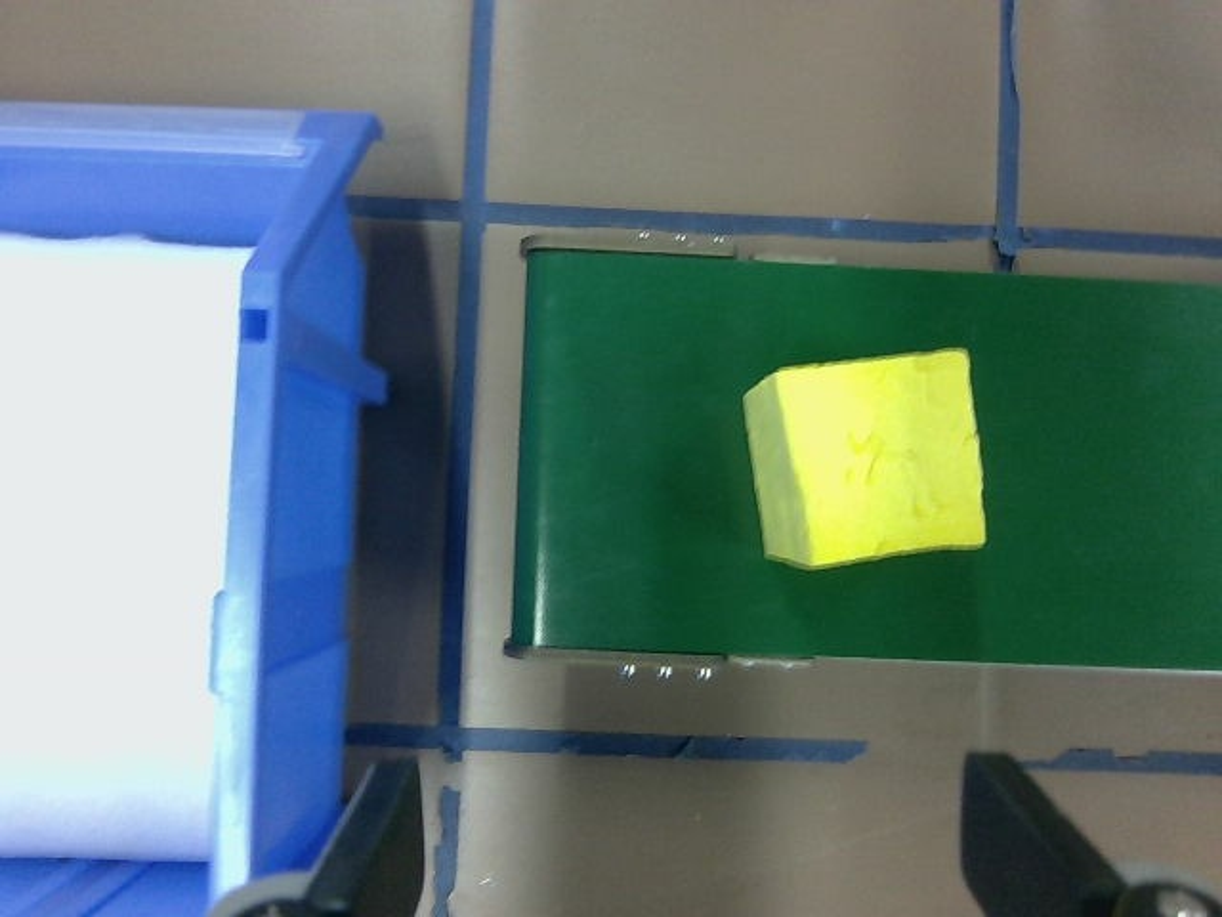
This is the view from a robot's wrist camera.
Prompt: How far away does the yellow block located at (x=871, y=461) sit from the point where this was shot?
[A] 139 millimetres
[B] 282 millimetres
[C] 572 millimetres
[D] 69 millimetres
Response: [B] 282 millimetres

Prompt: Planning a pinch grasp: is the yellow block located at (x=871, y=461) narrower than the 60 millimetres finger gap?
[A] No
[B] Yes
Response: [A] No

